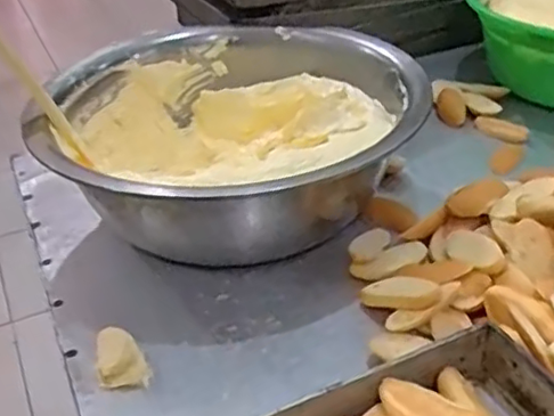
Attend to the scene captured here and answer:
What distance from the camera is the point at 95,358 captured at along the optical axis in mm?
691

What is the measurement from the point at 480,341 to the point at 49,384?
49.63 inches

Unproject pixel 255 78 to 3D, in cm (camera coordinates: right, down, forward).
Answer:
(-3.3, -20.0, 108.3)

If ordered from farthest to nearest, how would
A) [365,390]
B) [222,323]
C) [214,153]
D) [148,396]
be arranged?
[214,153] > [222,323] > [148,396] > [365,390]

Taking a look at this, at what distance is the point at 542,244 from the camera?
72.7 cm

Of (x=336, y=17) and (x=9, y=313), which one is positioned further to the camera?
(x=9, y=313)

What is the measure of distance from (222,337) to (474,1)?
0.759 meters

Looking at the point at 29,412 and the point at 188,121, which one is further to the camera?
the point at 29,412

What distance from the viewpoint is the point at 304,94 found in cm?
92.2

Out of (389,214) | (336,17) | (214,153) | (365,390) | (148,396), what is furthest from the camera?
(336,17)

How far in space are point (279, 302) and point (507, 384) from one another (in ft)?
0.815

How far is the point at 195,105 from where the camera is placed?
103.5 centimetres

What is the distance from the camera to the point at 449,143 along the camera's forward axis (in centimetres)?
104.2

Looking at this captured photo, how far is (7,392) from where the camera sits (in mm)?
1622

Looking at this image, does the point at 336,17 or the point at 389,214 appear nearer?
the point at 389,214

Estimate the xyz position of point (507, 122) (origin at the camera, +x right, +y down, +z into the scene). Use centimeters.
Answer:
(34.4, -12.7, 104.4)

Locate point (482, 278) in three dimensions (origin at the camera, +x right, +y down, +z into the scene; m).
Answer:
(0.210, 0.072, 0.713)

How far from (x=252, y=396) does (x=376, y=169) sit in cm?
31.1

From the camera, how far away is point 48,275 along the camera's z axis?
845mm

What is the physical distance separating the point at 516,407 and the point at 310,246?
0.987 ft

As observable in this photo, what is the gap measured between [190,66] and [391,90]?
0.299 meters

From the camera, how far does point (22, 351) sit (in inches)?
62.90

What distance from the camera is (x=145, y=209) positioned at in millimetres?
781
